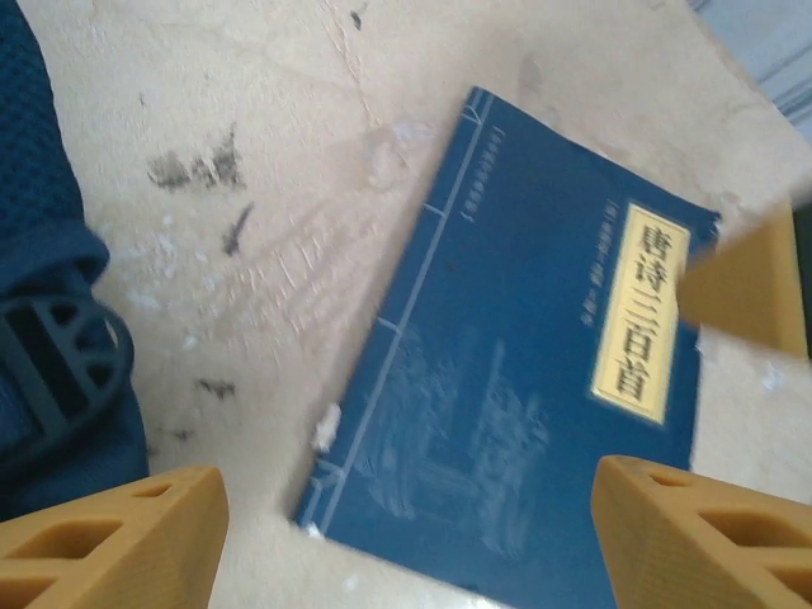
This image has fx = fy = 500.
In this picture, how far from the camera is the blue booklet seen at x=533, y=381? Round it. about 18 cm
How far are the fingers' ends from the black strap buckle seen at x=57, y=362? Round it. about 7 cm
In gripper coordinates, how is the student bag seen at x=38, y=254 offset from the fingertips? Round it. left 8 cm, up 4 cm and forward 3 cm
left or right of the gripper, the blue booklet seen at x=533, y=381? right
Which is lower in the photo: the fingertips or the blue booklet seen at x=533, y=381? the fingertips
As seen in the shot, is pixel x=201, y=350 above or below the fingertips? above
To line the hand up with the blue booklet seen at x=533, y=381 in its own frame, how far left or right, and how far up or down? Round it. right 5 cm and down 3 cm
